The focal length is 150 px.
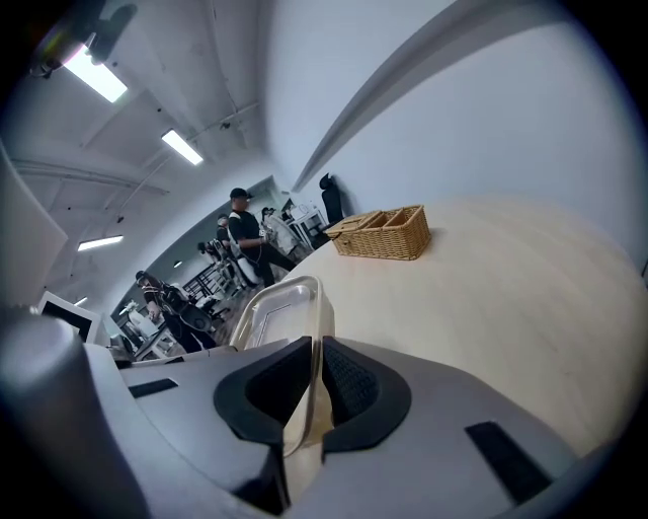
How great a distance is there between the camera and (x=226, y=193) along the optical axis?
326.1 centimetres

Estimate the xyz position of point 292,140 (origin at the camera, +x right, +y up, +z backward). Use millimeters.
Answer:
(-429, 1704, -1834)

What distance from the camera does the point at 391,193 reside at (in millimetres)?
1249

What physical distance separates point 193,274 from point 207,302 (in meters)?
2.798

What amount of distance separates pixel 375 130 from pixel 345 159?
0.548m

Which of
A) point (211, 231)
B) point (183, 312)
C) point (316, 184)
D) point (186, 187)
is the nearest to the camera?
point (183, 312)

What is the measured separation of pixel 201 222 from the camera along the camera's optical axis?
3.298 m

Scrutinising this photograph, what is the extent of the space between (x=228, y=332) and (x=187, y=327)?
2.067 ft

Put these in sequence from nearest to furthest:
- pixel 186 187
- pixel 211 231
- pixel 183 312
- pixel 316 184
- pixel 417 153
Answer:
pixel 417 153
pixel 183 312
pixel 316 184
pixel 186 187
pixel 211 231

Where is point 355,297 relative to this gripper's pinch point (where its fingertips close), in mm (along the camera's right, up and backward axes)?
(82, -30, -224)

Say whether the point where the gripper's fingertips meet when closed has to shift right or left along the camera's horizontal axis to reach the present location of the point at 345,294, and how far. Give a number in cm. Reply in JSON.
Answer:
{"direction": "right", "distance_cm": 6.3}

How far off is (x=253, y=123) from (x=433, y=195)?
3513mm

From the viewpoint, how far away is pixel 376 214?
0.435 m

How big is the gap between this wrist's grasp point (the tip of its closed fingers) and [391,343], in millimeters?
161

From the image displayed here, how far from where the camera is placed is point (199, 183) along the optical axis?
2955mm

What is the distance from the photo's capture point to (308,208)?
329.2cm

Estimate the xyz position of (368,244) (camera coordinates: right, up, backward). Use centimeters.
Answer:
(12.7, 4.3, -41.4)

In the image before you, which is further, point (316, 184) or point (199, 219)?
point (199, 219)

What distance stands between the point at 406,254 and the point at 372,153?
123.5cm

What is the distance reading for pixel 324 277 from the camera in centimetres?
48.3

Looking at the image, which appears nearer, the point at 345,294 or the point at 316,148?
the point at 345,294

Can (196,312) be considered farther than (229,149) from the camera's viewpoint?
No

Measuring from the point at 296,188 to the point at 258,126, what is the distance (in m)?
1.609

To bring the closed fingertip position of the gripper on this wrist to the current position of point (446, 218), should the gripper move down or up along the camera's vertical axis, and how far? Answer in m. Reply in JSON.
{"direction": "up", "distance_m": 0.182}

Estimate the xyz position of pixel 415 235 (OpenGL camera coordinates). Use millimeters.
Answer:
(214, 56, -318)

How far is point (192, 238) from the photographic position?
391.8 centimetres

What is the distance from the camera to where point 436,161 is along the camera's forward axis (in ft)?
2.396
